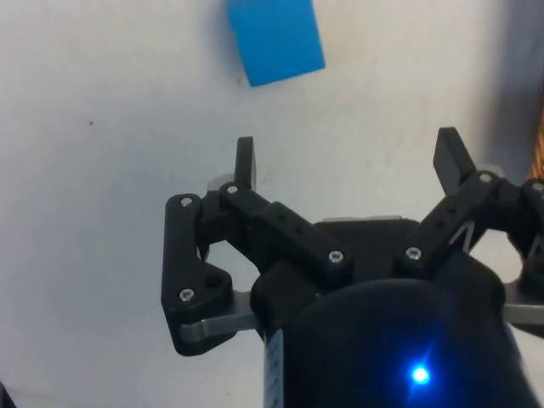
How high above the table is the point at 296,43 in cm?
Roughly 4.9 cm
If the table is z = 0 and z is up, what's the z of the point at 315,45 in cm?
Roughly 4.9 cm
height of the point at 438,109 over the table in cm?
Roughly 0.0 cm
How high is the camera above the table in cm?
Roughly 35.8 cm
